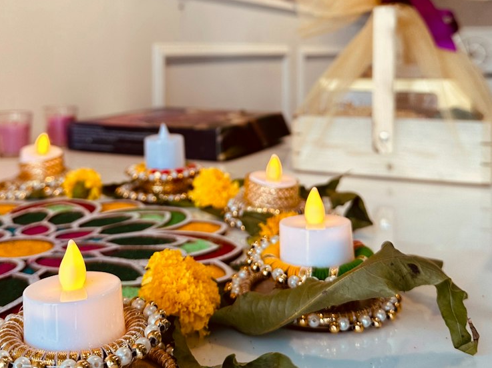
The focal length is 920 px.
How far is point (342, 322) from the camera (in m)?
0.473
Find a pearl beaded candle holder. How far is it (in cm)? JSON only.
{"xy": [73, 367], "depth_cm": 40.1}
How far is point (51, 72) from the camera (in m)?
1.028
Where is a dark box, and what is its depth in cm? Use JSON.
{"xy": [185, 123], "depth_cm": 88.3}
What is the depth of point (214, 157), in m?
0.846
